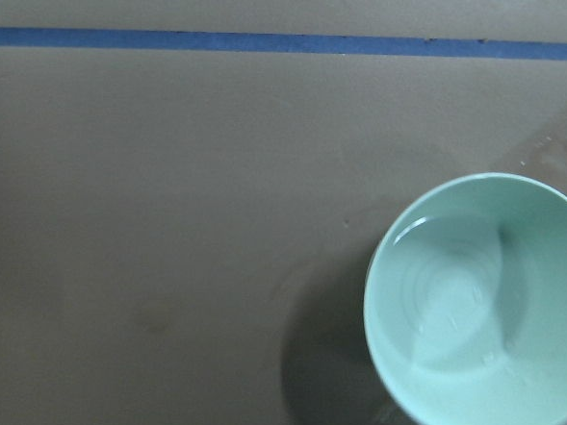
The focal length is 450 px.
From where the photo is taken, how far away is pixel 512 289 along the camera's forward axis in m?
0.24

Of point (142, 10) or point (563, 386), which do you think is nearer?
point (563, 386)

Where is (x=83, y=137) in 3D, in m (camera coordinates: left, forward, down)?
(0.102, 0.230, -0.039)

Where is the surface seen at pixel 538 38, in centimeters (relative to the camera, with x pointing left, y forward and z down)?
(-14.1, 24.7, -9.6)

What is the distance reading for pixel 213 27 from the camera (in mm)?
236

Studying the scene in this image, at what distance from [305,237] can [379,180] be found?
5.1cm

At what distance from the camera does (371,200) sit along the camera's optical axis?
0.24m

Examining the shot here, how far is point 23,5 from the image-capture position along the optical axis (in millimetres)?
229

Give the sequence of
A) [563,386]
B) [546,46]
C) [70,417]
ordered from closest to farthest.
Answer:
[563,386]
[70,417]
[546,46]

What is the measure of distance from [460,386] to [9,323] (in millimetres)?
232

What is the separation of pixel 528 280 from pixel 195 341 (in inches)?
7.03

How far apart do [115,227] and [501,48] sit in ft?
0.75

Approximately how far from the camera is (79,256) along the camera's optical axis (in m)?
0.23

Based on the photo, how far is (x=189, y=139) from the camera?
234mm

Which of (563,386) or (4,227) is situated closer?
(563,386)

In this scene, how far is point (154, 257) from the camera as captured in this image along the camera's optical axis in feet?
0.76

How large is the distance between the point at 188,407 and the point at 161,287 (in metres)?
0.06

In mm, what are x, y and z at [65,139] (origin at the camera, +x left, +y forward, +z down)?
(111, 229, -37)

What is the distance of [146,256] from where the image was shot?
0.23 meters

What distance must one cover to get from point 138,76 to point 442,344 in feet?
0.70

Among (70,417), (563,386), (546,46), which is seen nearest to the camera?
(563,386)

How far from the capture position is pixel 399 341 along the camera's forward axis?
0.23m
